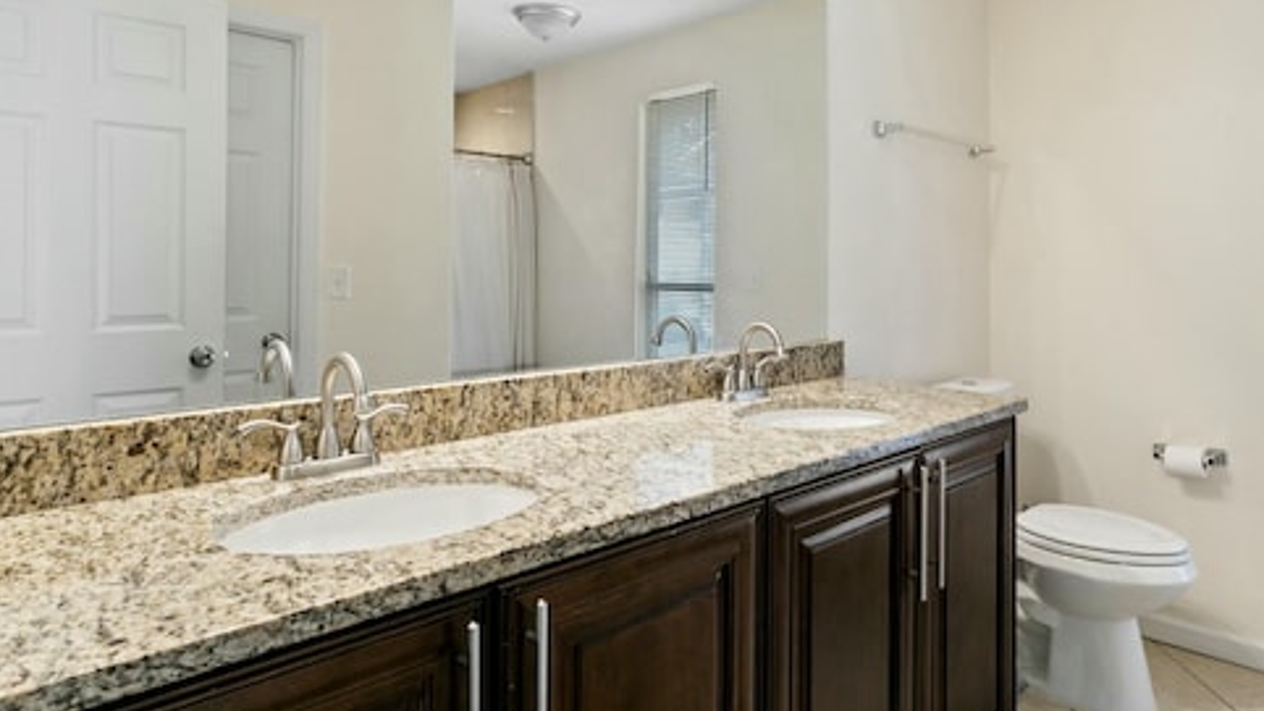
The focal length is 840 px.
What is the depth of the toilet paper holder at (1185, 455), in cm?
260.7
